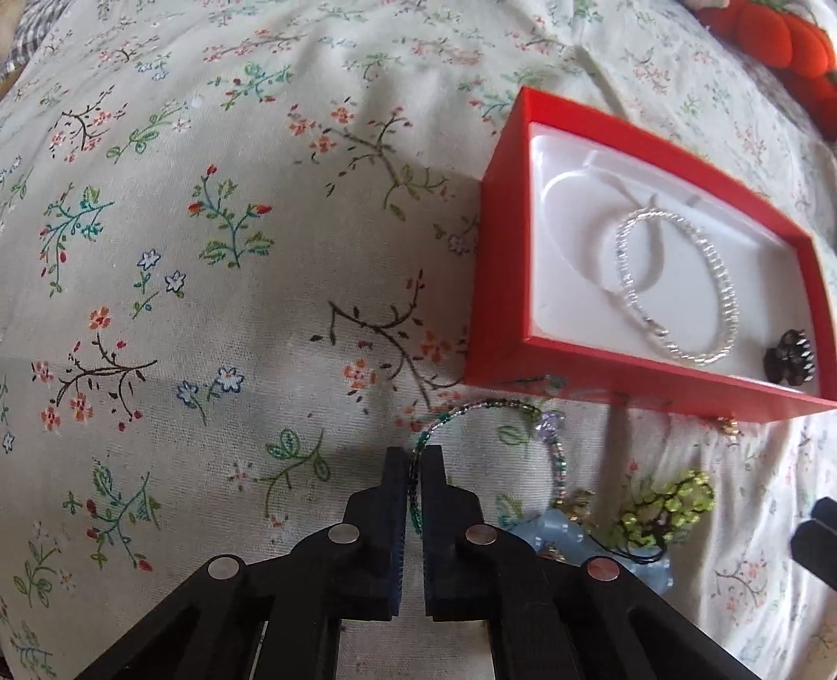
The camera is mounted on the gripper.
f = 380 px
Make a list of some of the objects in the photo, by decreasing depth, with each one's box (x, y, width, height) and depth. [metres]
green beaded jewelry: [409, 398, 158, 137], 0.136 m
green beaded jewelry: [593, 470, 122, 93], 0.124 m
silver beaded bracelet: [616, 208, 123, 158], 0.122 m
red box: [465, 87, 372, 335], 0.093 m

